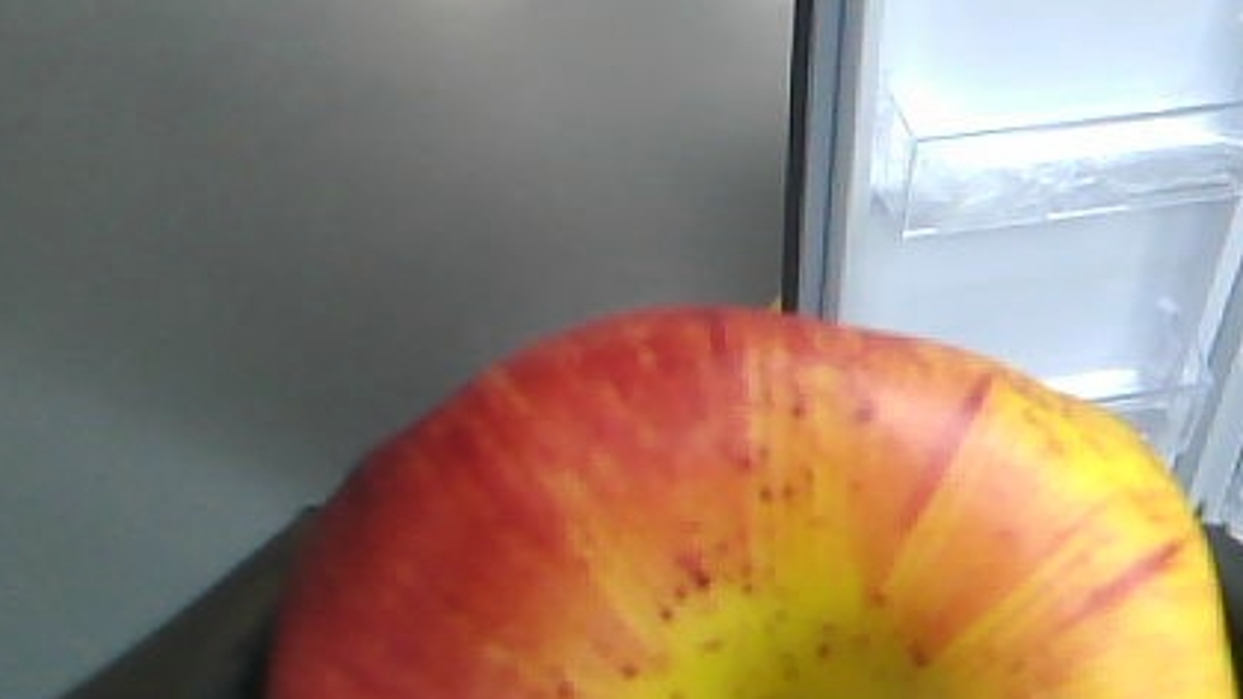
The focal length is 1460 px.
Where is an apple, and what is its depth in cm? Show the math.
Location: (753, 659)
Edges: (273, 660), (1226, 660)
Apparent size = 1226 - 273 = 953 px
Physical size: about 5.9 cm
Depth = focal length * physical size / apparent size = 1460 * 5.9 / 953 = 9.0 cm
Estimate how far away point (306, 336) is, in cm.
181.7
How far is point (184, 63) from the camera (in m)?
2.24
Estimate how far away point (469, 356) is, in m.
1.79
